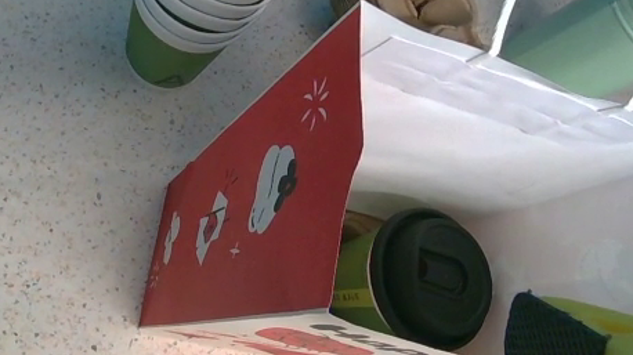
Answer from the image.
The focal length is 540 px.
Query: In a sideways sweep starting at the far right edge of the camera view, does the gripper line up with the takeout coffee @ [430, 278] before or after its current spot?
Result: before
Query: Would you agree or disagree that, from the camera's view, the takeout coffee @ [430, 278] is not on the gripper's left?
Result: agree
